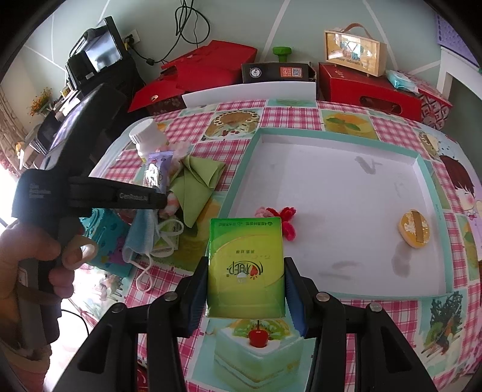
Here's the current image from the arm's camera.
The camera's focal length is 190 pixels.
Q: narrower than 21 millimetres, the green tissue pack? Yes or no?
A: No
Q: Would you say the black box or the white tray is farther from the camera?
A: The black box
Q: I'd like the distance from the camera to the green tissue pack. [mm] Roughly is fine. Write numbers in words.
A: One hundred one millimetres
